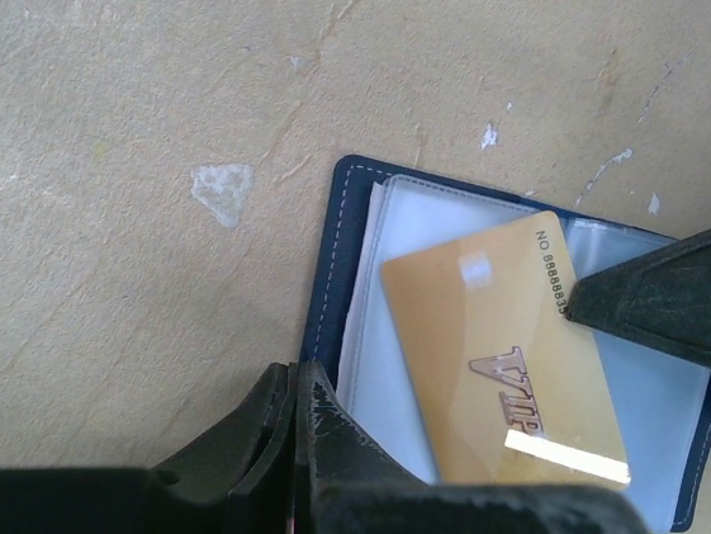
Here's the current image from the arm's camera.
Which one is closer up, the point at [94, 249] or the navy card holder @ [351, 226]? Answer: the point at [94, 249]
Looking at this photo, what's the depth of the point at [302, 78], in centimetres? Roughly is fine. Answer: 15 cm
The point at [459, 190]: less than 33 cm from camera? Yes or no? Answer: yes
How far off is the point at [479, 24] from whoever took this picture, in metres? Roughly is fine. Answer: 0.17 m
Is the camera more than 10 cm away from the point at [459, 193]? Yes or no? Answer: yes
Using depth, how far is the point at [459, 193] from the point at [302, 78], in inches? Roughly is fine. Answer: 2 in
